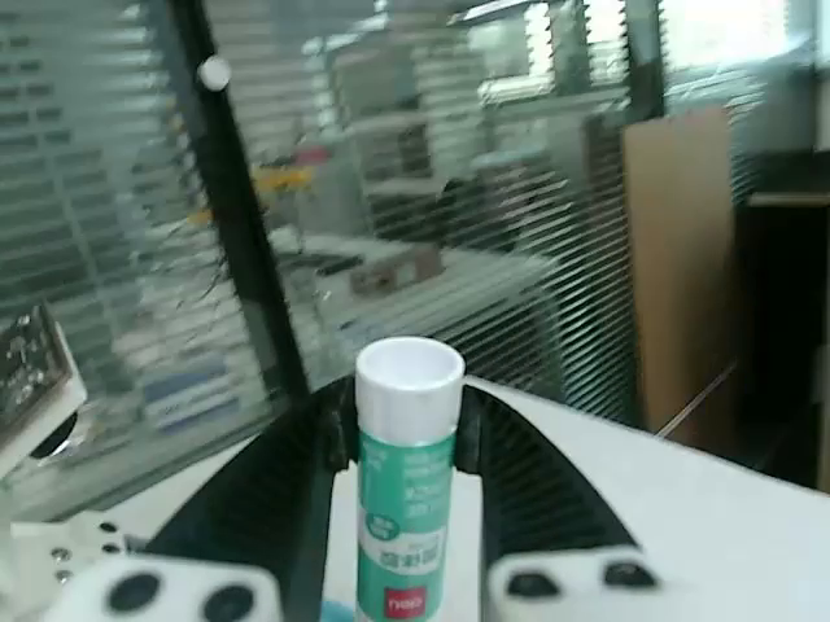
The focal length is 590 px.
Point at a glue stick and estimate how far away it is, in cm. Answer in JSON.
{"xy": [407, 385], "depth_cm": 12.0}
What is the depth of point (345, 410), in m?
0.125
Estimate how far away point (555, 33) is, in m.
0.965
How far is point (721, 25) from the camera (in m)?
1.215
